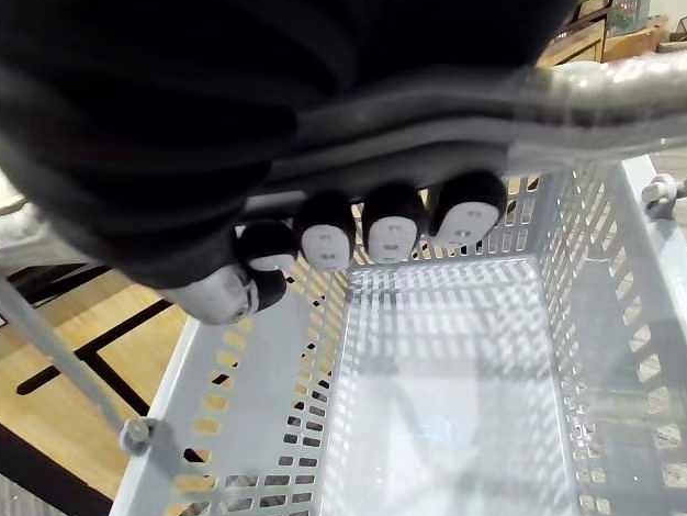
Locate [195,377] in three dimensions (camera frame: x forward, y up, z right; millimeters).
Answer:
(189, -70, -86)

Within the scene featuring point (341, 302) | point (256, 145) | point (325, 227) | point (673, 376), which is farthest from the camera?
point (341, 302)

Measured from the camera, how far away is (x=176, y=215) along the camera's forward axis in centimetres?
6.4

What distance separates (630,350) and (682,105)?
135mm

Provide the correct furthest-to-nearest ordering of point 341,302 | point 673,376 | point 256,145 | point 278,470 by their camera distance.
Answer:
point 341,302
point 278,470
point 673,376
point 256,145

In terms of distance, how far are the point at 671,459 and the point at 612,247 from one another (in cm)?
9.7

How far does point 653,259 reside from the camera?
5.44 inches

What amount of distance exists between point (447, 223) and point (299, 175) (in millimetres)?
40

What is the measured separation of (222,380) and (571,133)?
22.4 centimetres

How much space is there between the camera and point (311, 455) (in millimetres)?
291

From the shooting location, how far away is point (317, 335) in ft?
1.106

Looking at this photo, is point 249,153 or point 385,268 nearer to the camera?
point 249,153

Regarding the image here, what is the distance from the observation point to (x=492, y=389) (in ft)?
1.043

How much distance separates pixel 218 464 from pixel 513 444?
10.04 inches

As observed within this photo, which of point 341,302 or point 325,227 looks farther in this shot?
point 341,302

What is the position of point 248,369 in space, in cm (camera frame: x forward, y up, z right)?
(23.2, -7.9, -6.8)

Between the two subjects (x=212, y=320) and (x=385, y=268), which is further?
(x=385, y=268)

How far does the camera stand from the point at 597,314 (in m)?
0.191

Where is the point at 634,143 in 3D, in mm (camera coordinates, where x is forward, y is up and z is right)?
(69, 23, 59)

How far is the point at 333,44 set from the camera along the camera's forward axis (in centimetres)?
5.4

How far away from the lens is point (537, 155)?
2.99 inches

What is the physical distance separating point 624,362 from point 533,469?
7.14 inches

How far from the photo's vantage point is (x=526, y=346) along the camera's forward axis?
1.041 feet
